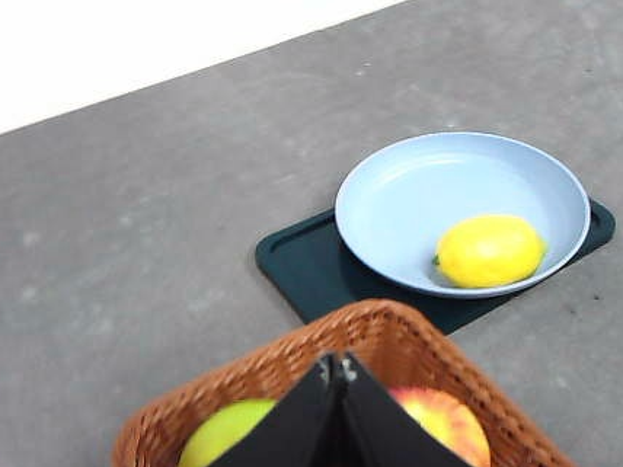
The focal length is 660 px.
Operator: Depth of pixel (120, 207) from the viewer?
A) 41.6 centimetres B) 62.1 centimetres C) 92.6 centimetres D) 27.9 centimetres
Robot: B
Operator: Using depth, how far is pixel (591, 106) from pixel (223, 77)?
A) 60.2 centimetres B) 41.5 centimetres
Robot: B
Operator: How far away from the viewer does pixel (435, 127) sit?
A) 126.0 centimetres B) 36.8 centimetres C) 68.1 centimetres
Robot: C
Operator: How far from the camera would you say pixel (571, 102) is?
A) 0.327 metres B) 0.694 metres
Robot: B
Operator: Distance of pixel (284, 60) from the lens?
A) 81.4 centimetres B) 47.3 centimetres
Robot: A
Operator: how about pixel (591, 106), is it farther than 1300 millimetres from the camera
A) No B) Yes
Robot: A
